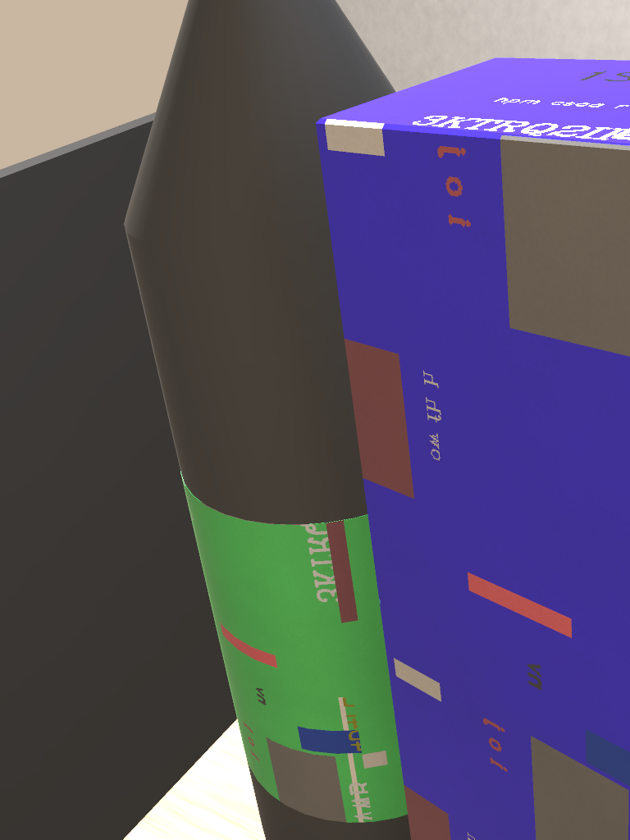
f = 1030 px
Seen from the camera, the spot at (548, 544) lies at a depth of 7.9in.
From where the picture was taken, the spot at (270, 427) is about 10.4in away.
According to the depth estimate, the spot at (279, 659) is 12.0in from the camera.
